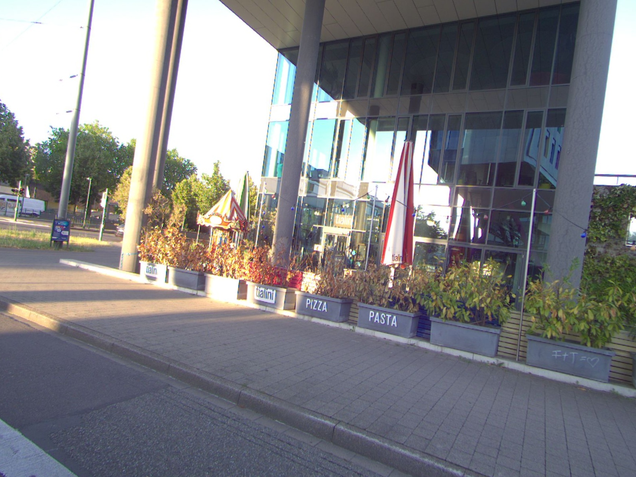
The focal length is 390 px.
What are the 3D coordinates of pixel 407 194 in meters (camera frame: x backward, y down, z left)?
(-10.59, -1.14, -2.41)

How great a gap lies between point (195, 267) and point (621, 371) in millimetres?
8054

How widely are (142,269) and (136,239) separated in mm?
1916

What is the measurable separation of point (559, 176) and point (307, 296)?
5382 mm

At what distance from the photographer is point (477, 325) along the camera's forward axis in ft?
20.6

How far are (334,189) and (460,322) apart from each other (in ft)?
37.9

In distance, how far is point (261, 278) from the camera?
871 cm

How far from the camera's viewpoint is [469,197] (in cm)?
1449

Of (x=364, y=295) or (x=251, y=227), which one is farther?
(x=251, y=227)

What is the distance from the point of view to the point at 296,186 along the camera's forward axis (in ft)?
39.3

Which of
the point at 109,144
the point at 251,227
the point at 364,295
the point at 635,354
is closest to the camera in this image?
the point at 635,354

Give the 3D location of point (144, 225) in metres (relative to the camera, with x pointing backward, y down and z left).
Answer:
(-11.68, -0.36, 5.15)

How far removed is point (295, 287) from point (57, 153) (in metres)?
68.1

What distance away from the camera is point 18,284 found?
7577mm

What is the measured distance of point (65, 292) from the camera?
7393 millimetres

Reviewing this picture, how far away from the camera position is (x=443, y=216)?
6618 millimetres

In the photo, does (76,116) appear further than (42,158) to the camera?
No

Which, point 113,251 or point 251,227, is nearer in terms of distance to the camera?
point 251,227

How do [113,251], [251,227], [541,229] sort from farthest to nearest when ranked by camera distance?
[113,251]
[541,229]
[251,227]

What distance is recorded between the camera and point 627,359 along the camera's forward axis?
538cm

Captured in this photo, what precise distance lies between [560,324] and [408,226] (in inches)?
218

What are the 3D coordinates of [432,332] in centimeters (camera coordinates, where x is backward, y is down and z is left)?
(-671, 156, -197)

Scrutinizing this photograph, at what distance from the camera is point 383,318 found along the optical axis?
663 cm
